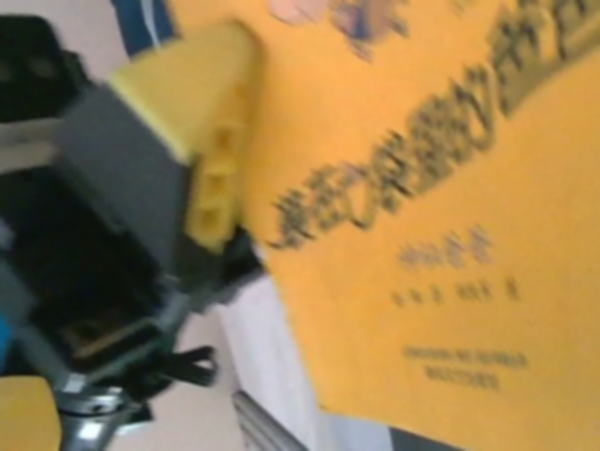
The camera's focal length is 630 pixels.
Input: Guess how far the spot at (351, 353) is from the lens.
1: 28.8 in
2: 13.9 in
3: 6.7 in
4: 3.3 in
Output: 3
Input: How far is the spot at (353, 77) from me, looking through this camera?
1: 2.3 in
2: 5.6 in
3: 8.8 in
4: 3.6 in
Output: 2
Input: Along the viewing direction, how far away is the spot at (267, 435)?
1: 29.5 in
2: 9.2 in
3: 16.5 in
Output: 1
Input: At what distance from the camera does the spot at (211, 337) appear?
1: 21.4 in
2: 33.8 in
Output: 2
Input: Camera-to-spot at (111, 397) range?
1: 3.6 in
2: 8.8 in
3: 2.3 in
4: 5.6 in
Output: 2
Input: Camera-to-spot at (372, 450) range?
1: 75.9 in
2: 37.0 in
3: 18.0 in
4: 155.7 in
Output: 3
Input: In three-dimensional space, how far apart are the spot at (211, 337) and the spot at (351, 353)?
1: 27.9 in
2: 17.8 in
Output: 1
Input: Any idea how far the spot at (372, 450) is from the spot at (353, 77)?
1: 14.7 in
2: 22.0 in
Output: 1
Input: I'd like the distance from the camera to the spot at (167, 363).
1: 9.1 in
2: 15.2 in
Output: 1
